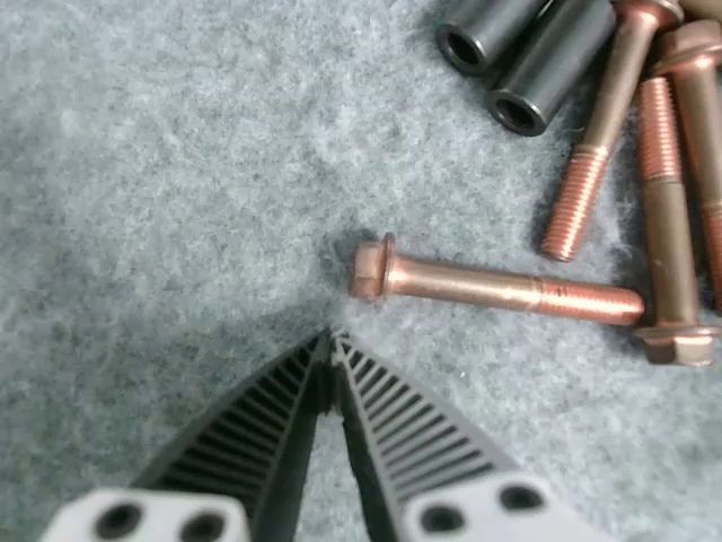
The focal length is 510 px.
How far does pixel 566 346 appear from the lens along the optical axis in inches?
5.10

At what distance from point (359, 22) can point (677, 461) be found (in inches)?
5.43

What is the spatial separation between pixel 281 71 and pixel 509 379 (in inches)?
3.93

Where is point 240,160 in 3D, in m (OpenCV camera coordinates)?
(-0.031, -0.029, 0.134)

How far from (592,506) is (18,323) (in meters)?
0.153

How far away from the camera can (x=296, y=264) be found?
0.433ft

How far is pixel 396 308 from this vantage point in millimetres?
131

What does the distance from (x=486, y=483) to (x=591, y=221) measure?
83 millimetres

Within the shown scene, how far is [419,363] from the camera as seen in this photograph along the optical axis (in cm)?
13.0

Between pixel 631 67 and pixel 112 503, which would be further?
pixel 631 67

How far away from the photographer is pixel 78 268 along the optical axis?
5.25 inches

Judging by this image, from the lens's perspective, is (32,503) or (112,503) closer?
(112,503)

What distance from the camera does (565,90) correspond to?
12.8cm

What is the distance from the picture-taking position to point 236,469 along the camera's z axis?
8.7cm

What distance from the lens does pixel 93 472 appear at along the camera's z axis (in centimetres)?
13.0

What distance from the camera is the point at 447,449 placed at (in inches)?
3.46

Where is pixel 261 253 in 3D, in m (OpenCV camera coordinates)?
(-0.026, -0.005, 0.132)

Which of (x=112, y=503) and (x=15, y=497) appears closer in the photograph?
(x=112, y=503)

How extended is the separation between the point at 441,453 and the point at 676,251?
0.081 m

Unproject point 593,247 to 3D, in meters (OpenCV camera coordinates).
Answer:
(0.060, -0.006, 0.132)

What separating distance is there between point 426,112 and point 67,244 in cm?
10.1
